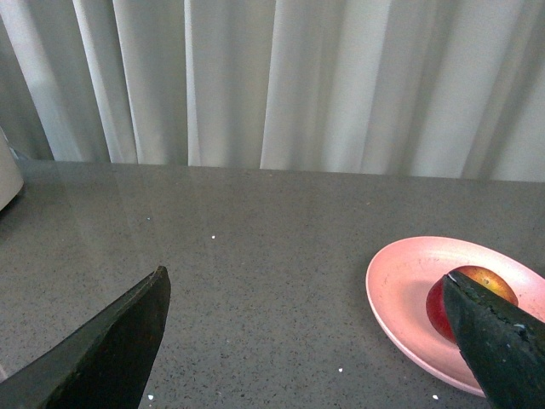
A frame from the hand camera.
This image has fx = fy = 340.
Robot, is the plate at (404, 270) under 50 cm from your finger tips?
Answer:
yes
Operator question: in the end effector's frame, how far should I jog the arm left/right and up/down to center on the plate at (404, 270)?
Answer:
16.9 cm right and 22.9 cm down
